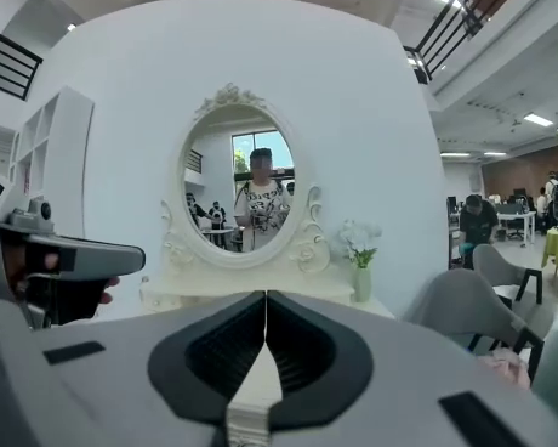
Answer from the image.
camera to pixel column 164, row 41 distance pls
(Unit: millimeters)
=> 615 mm
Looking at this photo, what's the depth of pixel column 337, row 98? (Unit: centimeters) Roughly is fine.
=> 62 cm
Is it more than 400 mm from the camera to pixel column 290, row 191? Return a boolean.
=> True
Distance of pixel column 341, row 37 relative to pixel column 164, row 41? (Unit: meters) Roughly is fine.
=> 0.98 m
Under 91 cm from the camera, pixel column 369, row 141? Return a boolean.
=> True
